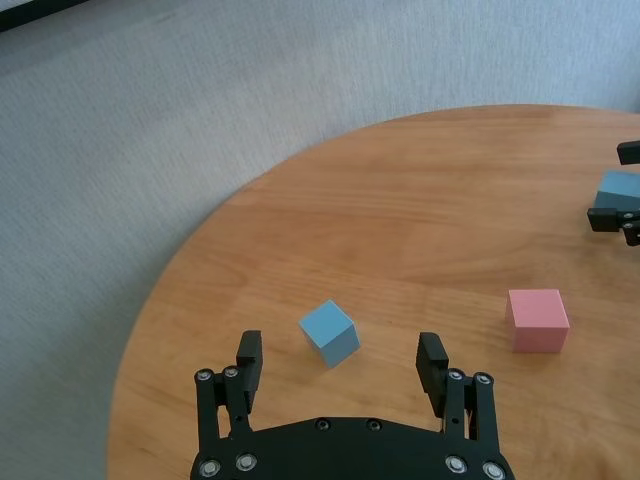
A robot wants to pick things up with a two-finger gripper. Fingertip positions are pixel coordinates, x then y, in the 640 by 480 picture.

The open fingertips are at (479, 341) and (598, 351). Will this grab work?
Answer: Yes

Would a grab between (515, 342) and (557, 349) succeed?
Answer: No

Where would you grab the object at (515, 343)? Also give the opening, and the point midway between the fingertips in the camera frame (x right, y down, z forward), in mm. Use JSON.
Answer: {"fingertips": [[490, 327], [577, 328]], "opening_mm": 53, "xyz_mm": [148, 57, 265]}

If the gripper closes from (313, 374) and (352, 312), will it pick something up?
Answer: Yes

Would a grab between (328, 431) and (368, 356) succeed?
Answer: No

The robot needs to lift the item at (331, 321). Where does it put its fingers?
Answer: [[303, 361], [359, 320]]

